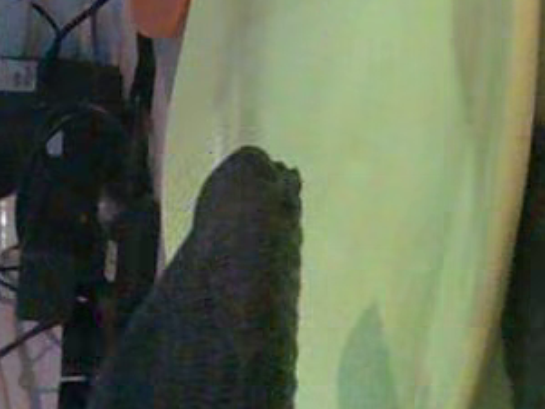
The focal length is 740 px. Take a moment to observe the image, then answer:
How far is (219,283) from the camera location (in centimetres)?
7.1

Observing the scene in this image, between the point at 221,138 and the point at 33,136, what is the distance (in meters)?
0.37

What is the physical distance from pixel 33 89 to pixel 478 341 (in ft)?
1.84

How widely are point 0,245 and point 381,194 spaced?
0.50 metres

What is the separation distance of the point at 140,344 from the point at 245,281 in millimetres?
11

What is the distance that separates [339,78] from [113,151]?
1.243 feet

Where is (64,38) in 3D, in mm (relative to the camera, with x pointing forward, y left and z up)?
(606, 171, 136)

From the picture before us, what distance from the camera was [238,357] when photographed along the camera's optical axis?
0.214 feet

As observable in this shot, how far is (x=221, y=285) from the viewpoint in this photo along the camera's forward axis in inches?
2.81

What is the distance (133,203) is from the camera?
0.45 m

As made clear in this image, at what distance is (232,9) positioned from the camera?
24.1 centimetres

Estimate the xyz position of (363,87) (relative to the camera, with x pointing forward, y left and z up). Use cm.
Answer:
(15.4, -1.9, 2.5)

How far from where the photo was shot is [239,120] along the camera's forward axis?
0.24 m

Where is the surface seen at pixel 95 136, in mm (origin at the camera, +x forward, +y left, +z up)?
(562, 133, 51)

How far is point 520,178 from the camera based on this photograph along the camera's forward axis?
0.08 m

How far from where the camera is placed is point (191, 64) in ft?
0.91

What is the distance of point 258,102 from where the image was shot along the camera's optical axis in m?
0.22
